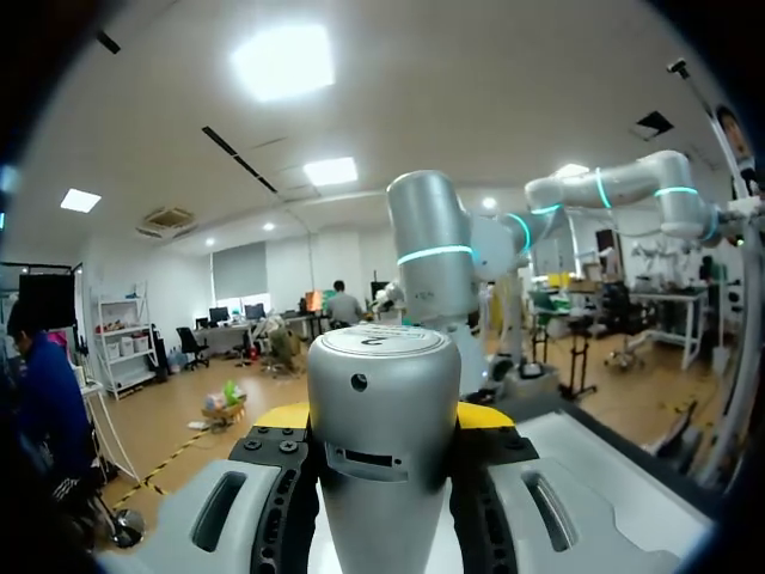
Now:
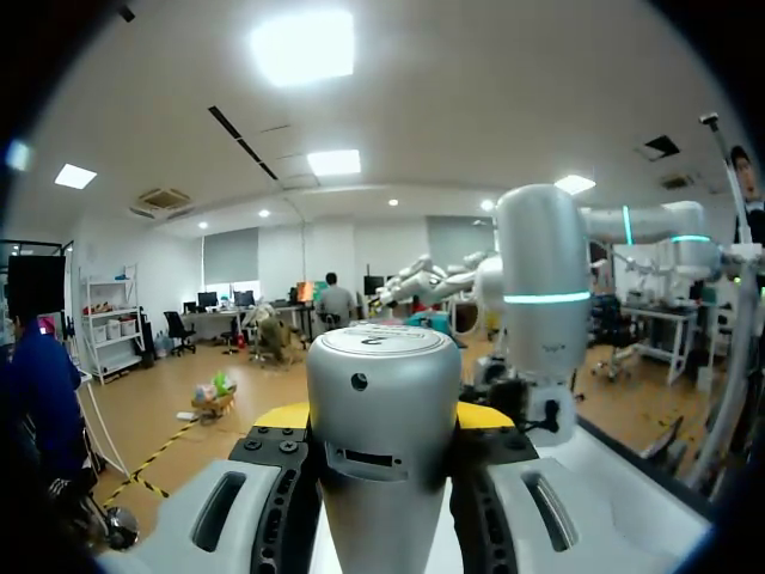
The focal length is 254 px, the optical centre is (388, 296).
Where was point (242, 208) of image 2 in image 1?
[246, 223]
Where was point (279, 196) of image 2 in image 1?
[280, 209]
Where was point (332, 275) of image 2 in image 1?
[340, 283]
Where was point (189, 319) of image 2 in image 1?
[201, 335]
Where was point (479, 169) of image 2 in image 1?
[476, 166]
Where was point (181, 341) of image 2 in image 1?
[194, 356]
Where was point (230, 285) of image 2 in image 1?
[240, 299]
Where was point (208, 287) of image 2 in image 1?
[219, 302]
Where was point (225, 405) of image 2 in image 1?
[235, 414]
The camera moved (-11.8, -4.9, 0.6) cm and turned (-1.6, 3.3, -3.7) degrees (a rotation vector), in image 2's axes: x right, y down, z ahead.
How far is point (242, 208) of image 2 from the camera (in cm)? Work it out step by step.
Same point in image 1: (246, 223)
Lens distortion: too large to triangulate
Depth ≈ 353.4 cm
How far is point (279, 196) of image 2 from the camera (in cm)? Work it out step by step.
Same point in image 1: (280, 209)
Lens distortion: too large to triangulate
Depth ≈ 341.3 cm
